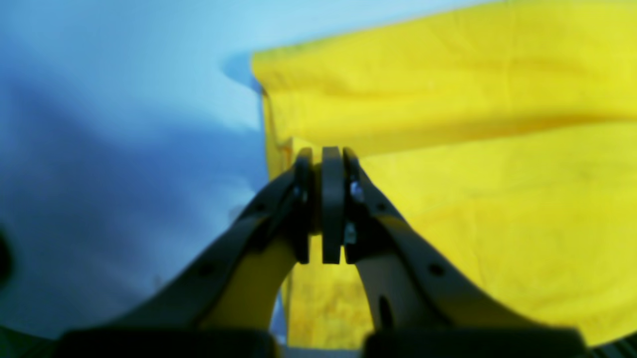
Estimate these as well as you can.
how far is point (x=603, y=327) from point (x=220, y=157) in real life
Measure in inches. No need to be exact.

Around 12 in.

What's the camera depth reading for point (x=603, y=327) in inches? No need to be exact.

Around 8 in.

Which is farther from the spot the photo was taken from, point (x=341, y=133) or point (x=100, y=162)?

Point (x=100, y=162).

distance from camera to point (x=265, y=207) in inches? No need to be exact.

Around 3 in.

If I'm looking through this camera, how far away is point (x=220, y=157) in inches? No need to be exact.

Around 8 in.

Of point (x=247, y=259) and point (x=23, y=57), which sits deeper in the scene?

Point (x=23, y=57).

